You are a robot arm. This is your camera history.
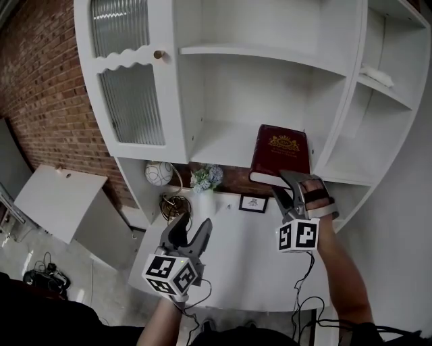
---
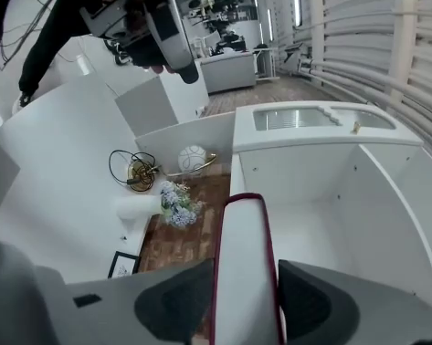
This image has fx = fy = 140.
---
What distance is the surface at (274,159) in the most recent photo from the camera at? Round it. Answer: approx. 32 centimeters
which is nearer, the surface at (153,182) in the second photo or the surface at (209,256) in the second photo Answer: the surface at (209,256) in the second photo
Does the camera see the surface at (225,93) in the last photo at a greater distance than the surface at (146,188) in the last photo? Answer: yes
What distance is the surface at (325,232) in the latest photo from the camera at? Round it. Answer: approx. 31 centimeters
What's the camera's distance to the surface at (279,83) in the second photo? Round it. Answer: approx. 232 centimeters
